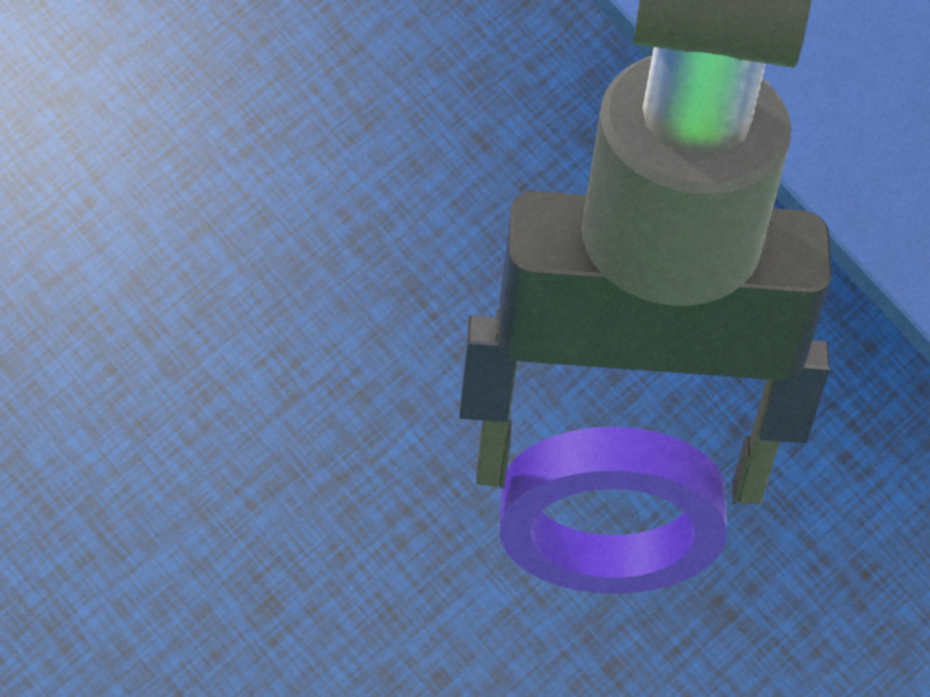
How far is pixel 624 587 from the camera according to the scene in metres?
1.137

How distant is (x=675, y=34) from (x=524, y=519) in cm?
33.3

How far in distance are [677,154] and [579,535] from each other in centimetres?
31.2

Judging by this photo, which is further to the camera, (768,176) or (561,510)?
(561,510)

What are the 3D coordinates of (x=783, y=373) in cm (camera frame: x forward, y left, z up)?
(98.0, -13.2, -1.0)

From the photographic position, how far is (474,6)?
6.703 feet

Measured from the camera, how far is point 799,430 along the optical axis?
103.5 centimetres

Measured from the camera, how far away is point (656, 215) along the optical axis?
88.4cm

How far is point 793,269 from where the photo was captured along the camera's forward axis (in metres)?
0.941

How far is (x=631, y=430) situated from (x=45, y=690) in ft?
3.137

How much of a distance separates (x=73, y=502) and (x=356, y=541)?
9.22 inches

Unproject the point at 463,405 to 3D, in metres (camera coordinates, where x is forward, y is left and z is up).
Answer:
(1.030, 0.001, -0.025)

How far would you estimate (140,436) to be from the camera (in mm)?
1952

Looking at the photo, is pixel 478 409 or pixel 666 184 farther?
pixel 478 409

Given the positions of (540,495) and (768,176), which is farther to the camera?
(540,495)

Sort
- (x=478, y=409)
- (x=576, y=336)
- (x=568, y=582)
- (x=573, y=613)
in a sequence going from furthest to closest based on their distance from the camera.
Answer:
(x=573, y=613) → (x=568, y=582) → (x=478, y=409) → (x=576, y=336)

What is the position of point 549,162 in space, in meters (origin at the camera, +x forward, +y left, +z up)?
(2.008, -0.072, 0.158)

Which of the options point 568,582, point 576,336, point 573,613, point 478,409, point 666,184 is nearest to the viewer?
point 666,184

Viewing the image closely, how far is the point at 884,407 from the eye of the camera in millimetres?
1954

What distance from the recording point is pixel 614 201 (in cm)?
89.5

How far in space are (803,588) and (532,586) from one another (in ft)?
0.721

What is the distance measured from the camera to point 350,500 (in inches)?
76.29

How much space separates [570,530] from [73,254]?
0.946 m
